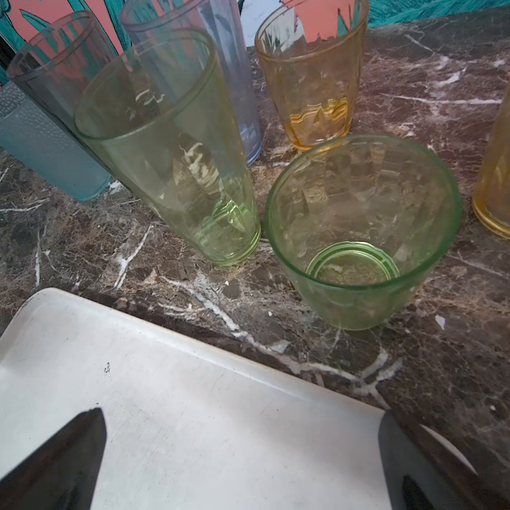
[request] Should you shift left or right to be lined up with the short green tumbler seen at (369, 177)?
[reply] right
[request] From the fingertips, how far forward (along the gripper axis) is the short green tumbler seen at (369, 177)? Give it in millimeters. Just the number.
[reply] 105
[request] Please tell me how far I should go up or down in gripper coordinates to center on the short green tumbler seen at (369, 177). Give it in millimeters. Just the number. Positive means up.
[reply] 55
